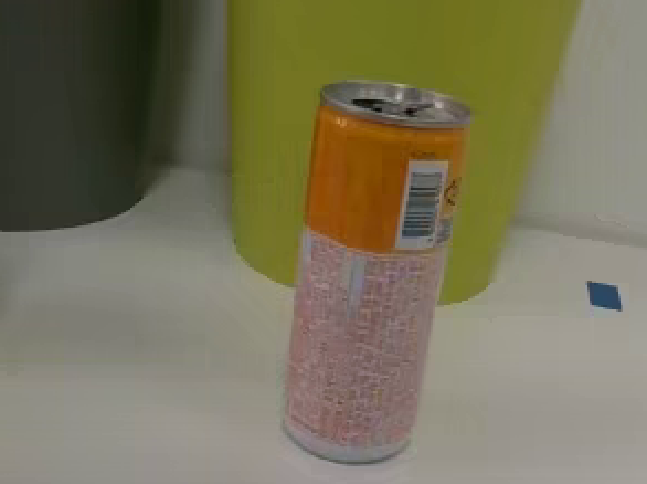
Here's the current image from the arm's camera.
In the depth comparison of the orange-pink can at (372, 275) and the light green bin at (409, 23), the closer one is the orange-pink can.
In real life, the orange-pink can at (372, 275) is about 14 centimetres long.
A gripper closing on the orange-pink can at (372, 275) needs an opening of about 5 centimetres.
